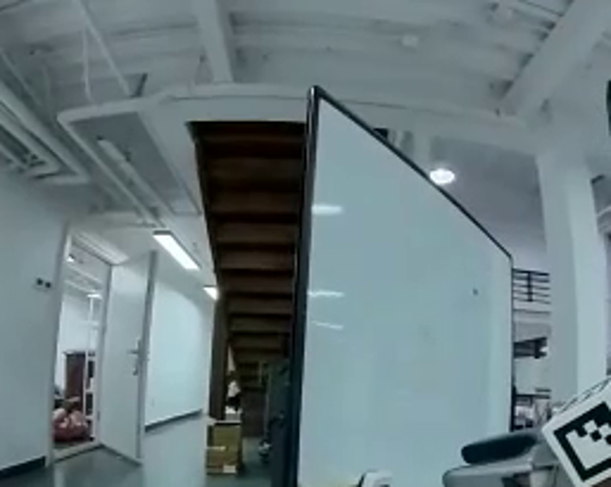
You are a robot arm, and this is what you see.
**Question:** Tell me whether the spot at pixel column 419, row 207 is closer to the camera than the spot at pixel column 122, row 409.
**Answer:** Yes.

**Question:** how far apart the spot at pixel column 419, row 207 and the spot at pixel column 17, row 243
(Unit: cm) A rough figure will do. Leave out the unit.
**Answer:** 284

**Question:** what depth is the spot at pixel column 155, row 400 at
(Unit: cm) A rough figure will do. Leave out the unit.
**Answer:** 370

